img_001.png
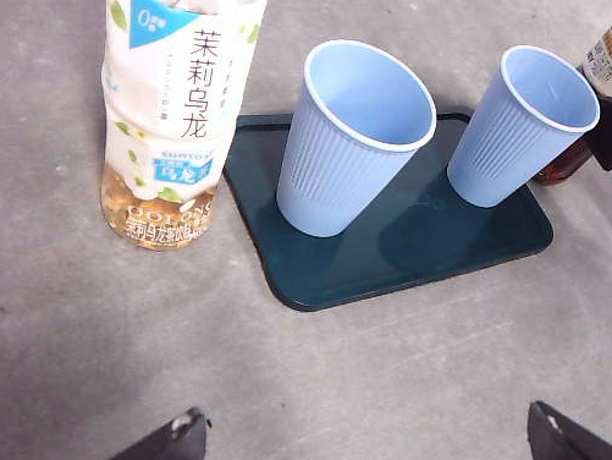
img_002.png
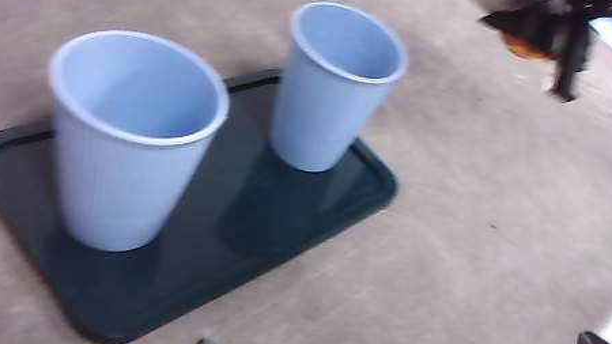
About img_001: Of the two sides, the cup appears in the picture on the right.
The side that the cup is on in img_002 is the left.
